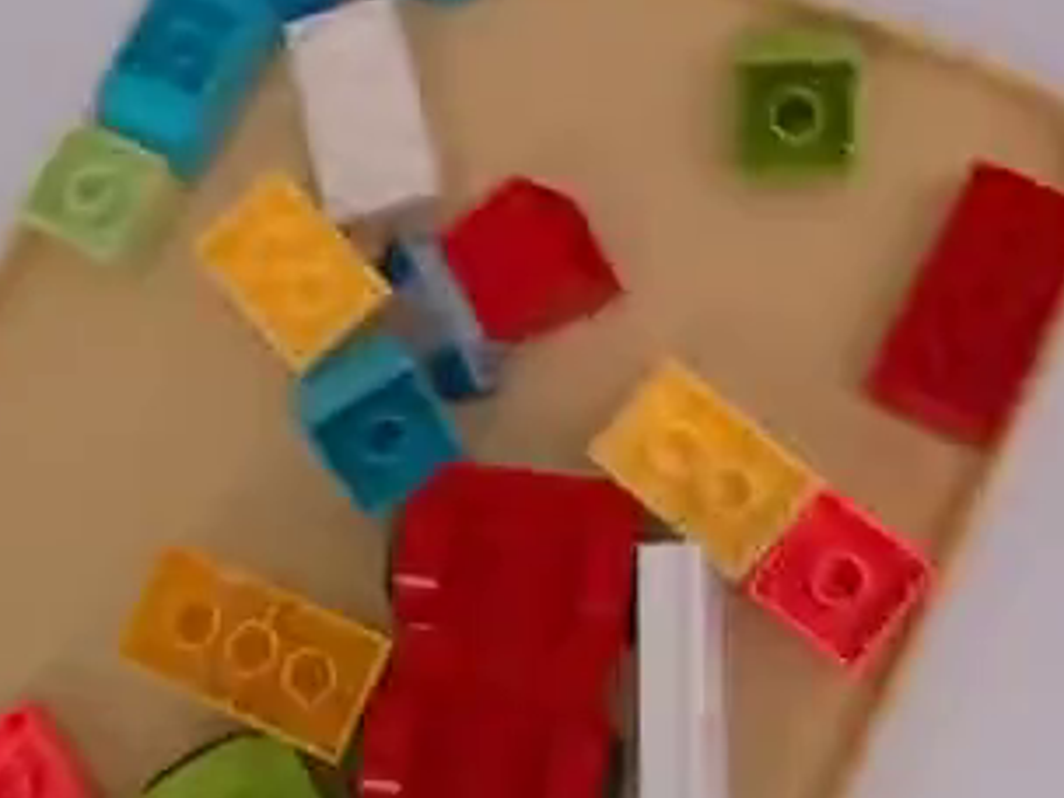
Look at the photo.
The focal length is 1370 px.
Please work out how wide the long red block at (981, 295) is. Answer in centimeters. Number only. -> 3.4
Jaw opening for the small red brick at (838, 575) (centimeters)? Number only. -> 3.4
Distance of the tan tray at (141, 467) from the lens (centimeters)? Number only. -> 37.5
